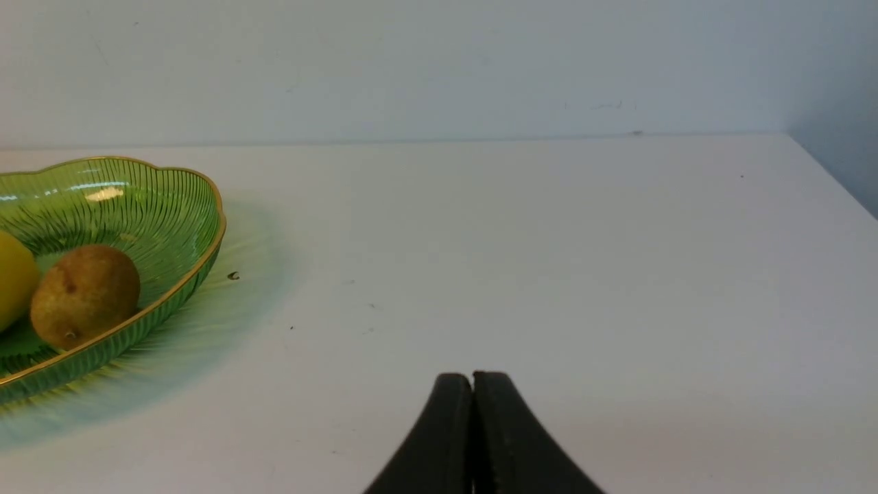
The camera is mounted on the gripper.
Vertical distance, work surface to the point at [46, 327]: 3.7 centimetres
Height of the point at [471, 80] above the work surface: 5.5 centimetres
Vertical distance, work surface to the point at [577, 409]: 0.0 centimetres
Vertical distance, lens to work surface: 23.2 centimetres
